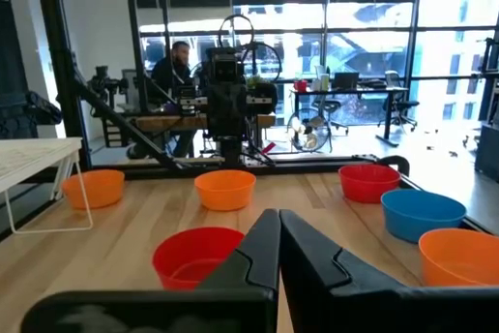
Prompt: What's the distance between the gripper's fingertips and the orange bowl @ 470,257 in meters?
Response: 0.393

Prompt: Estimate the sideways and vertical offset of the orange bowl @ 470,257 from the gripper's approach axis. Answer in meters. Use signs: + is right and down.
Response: 0.259, 0.182

